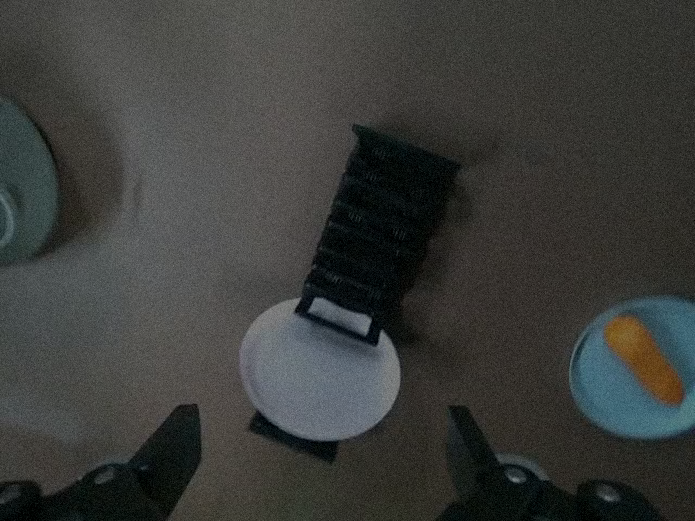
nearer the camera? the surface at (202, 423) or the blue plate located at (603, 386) the blue plate located at (603, 386)
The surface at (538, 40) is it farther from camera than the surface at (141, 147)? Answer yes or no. no
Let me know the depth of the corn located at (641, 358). 50.1 centimetres
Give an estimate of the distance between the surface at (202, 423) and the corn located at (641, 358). 60.4 centimetres
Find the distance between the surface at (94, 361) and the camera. 63.5 centimetres
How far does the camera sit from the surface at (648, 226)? 48.8 centimetres
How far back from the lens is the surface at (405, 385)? 57.5 centimetres
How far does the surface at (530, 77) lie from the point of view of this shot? 47.0 centimetres
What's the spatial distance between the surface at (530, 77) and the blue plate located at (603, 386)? 39.4 centimetres
